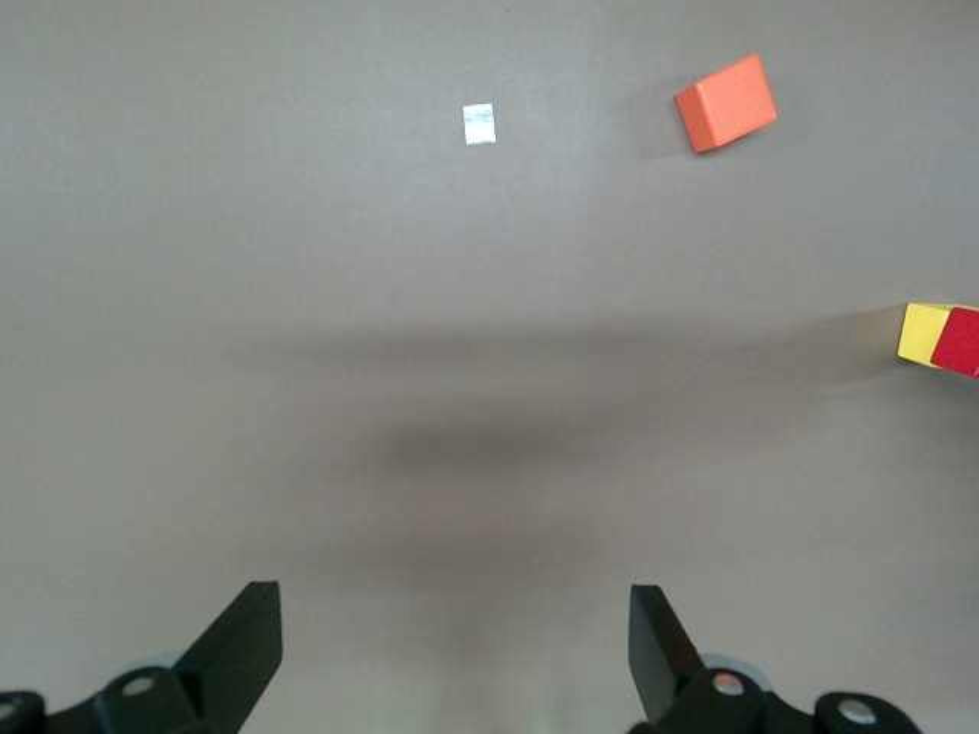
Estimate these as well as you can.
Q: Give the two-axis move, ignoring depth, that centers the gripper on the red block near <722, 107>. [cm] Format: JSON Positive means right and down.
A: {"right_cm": 18.6, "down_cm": -24.1}
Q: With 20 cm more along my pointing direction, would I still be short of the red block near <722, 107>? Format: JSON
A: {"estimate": true}
